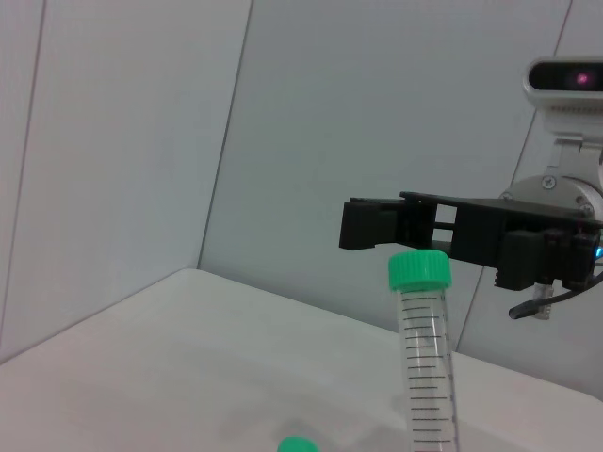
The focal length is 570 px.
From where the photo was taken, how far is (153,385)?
513 millimetres

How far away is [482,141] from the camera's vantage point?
73.4cm

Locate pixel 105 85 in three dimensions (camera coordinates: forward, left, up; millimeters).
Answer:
(510, 167, 127)

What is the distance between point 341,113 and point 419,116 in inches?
4.02

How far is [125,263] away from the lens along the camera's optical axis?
64.4cm

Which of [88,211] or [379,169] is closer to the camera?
[88,211]

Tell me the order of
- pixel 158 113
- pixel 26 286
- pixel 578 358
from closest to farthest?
1. pixel 26 286
2. pixel 158 113
3. pixel 578 358

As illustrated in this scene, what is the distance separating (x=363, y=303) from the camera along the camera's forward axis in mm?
809

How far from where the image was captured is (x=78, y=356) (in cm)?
52.7

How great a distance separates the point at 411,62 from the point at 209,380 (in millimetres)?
466

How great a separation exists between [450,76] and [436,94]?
2.7 centimetres

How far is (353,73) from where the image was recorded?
0.756 metres

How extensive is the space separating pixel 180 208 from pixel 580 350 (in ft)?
1.821

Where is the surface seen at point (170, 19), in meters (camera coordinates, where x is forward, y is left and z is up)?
(0.579, 0.125, 0.210)

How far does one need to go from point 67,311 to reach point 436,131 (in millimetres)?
489

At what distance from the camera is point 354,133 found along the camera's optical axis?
769 millimetres

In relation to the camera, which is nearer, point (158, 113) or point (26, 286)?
point (26, 286)

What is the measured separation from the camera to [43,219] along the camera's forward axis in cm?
48.5

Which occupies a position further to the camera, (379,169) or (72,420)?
(379,169)

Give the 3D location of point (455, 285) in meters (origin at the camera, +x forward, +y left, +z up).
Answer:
(0.781, -0.217, -0.077)

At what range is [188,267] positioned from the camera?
32.69 inches

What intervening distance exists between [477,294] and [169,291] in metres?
0.408

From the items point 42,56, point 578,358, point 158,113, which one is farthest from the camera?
point 578,358
